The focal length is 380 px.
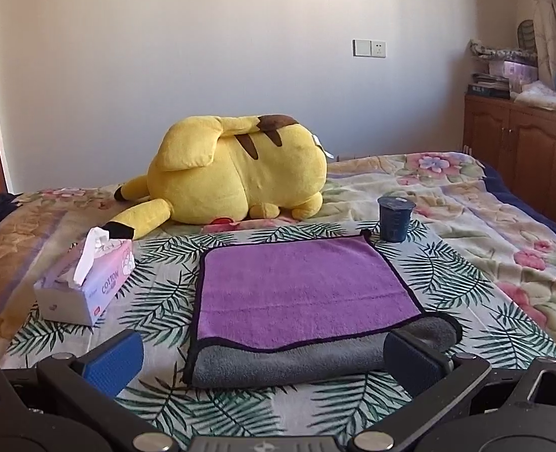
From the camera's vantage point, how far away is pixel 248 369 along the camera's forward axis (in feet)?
1.089

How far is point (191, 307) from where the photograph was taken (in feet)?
1.493

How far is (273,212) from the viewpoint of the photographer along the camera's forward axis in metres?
0.782

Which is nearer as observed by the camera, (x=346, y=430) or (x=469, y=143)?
(x=346, y=430)

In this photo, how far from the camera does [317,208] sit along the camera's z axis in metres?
0.811

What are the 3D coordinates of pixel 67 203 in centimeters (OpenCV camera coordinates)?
(-53.1, -6.2, 84.1)

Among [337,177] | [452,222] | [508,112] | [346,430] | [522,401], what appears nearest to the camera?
[522,401]

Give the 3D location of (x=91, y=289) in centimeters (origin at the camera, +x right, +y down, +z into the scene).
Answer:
(-22.7, 7.6, 41.1)

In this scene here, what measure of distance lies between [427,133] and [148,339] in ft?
5.980

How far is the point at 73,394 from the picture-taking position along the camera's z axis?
0.228 ft

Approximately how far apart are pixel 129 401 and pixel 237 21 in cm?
162.8

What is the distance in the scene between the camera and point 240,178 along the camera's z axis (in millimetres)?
751

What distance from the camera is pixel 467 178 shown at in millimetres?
994

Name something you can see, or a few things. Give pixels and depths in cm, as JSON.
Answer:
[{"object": "tissue box", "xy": [87, 282], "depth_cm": 40.9}, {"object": "yellow plush toy", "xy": [238, 182], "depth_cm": 74.6}, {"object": "dark blue cup", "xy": [396, 219], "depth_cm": 60.8}, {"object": "purple towel", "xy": [298, 290], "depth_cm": 48.7}]

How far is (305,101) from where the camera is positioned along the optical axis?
5.572ft

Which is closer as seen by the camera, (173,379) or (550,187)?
(173,379)

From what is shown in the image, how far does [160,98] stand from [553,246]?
1.603 metres

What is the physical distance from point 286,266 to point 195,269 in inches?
5.41
